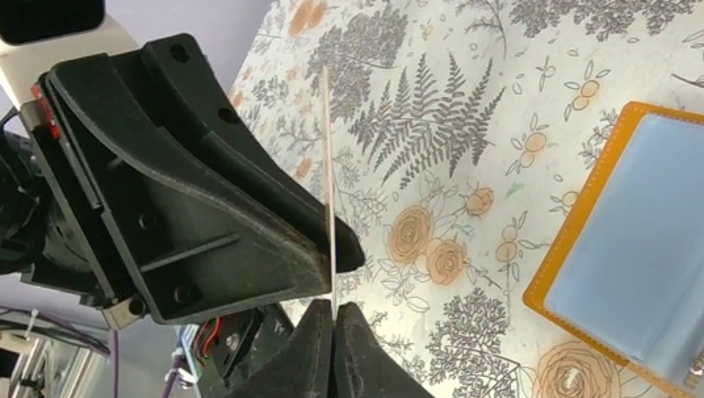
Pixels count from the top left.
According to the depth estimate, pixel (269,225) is 170 mm from the camera.
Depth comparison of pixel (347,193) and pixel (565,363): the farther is pixel (347,193).
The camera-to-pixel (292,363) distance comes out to 94 mm.
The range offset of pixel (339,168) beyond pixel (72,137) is 267 mm.
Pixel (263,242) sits 174 mm from the camera.
